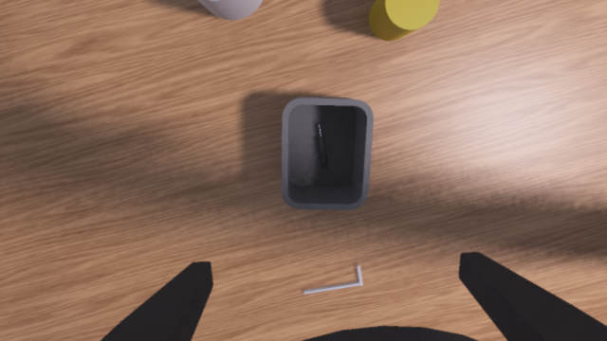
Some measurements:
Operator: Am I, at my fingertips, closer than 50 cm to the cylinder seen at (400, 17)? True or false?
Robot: True
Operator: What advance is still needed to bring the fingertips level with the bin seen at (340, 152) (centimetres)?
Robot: 24.8 cm
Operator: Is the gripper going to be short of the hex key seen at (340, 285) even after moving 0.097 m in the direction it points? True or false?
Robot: True
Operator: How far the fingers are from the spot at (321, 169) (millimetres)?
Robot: 249 mm
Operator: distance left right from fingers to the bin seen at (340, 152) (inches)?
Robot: Right: 1.2 in
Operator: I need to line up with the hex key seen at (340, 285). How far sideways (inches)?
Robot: Right: 1.3 in
